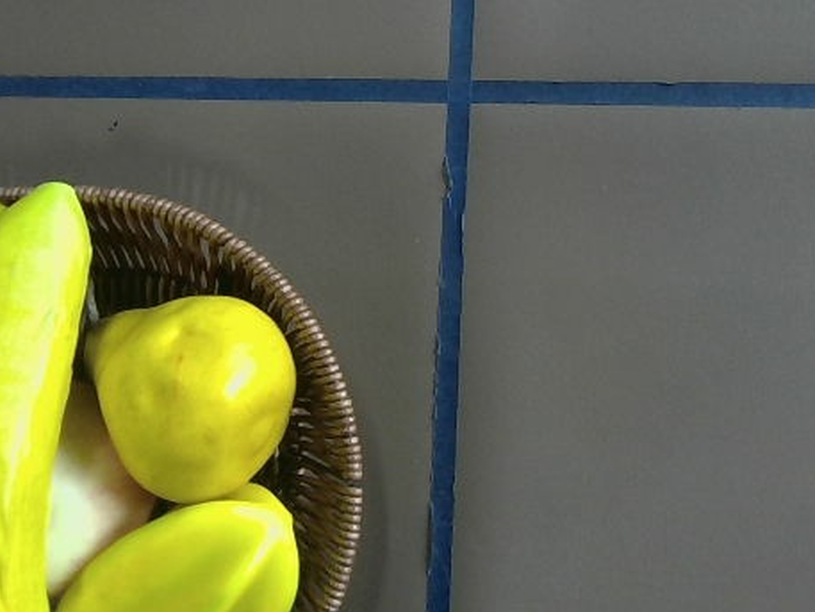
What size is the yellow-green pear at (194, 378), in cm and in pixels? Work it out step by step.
Real size ~ 7.3 cm
Edges: (175, 301), (223, 495)
Size in pixels = sqrt((223 - 175)**2 + (495 - 301)**2) = 200 px
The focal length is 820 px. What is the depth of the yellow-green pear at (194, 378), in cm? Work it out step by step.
Distance from the camera = focal length * real size / size in pixels = 820 * 7.3 / 200 = 29.9 cm
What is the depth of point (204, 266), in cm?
34.4
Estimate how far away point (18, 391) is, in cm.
27.0
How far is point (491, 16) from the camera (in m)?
0.357
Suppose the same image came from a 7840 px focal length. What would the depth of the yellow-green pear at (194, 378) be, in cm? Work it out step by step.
Distance from the camera = focal length * real size / size in pixels = 7840 * 7.3 / 200 = 286.2 cm
